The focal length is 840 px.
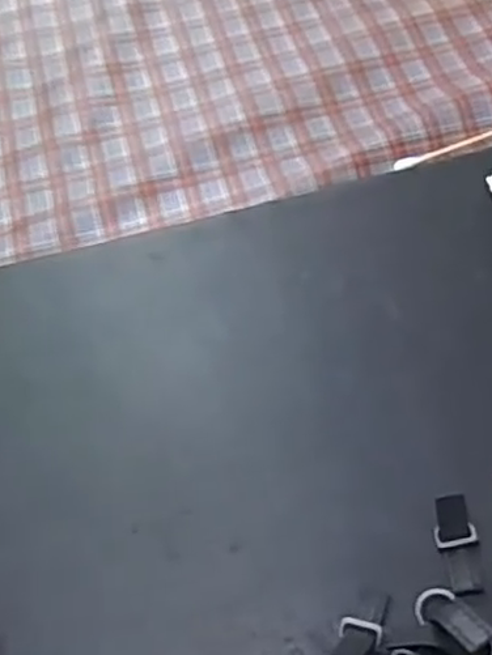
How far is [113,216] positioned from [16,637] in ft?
0.648

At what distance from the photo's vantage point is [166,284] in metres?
0.350

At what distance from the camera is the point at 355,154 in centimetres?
39.8

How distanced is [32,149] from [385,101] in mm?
179

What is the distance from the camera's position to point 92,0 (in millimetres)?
501

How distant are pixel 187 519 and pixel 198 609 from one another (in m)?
0.031

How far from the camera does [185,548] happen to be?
0.950 feet

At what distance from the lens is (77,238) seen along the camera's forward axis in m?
0.396

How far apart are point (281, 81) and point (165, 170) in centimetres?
8.1

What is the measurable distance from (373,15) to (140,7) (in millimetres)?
135

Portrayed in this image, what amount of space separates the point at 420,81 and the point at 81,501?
272mm

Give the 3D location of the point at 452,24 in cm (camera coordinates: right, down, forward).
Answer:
(11.4, -16.8, 45.1)

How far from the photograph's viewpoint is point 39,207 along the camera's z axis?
0.412 m

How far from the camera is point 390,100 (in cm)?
42.5

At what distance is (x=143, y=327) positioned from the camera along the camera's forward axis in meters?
0.341

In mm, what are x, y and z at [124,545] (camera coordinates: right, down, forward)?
(-40, 74, 293)

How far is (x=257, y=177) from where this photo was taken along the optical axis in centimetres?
40.4

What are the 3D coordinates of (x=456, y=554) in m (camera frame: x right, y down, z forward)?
(0.068, 0.074, 0.265)
